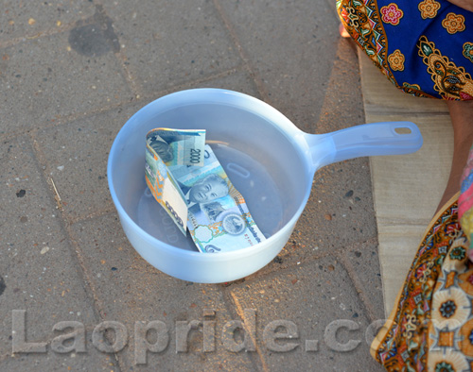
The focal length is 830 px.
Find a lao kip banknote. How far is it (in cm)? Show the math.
Position in the image: (216, 208)
Opposite edges: (192, 166), (237, 248)
Size in pixels = sqrt((237 - 192)^2 + (248 - 166)^2) = 94 px
True size: about 9.5 cm
Depth = focal length * true size / size in pixels = 830 * 9.5 / 94 = 83.9 cm
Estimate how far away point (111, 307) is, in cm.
79.4
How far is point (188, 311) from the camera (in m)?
0.796
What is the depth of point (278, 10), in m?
0.989
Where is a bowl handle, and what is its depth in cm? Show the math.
Position in the image: (365, 142)
Opposite edges: (311, 149), (421, 134)
Size in pixels = sqrt((421 - 311)^2 + (149 - 134)^2) = 111 px
True size: about 10.3 cm
Depth = focal length * true size / size in pixels = 830 * 10.3 / 111 = 77.0 cm
